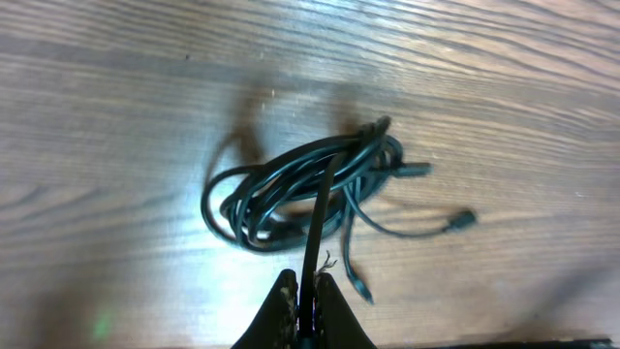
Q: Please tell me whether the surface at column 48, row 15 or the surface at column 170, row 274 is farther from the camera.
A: surface at column 170, row 274
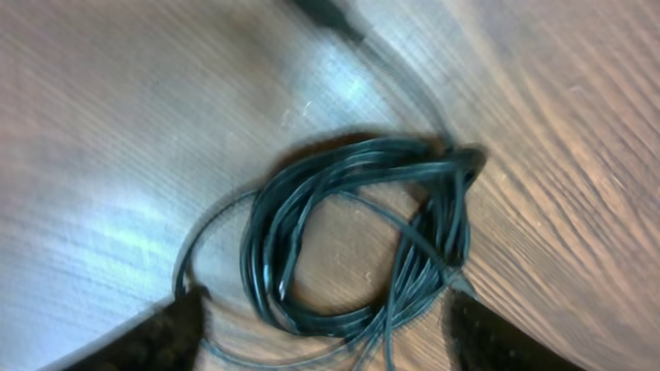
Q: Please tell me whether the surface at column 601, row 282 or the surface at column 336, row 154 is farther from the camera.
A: surface at column 601, row 282
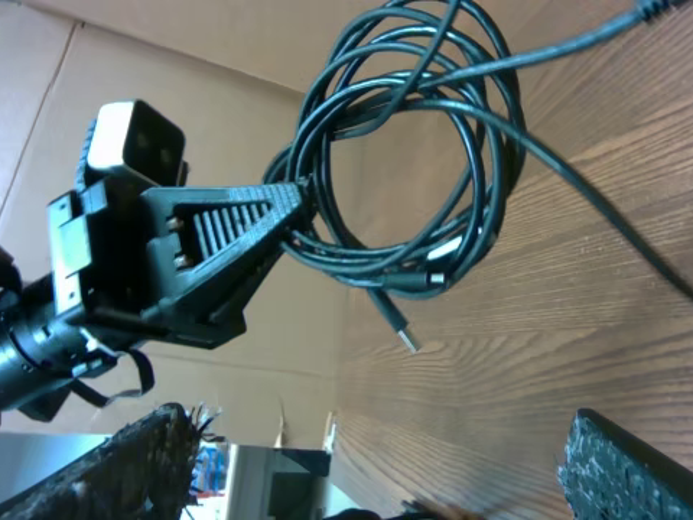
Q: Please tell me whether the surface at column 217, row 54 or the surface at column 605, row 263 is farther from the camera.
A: surface at column 217, row 54
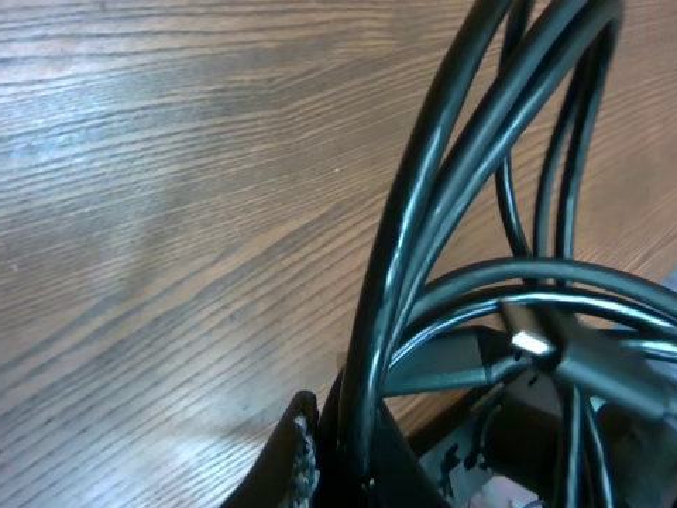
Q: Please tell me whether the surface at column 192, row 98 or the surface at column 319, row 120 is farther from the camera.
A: surface at column 319, row 120
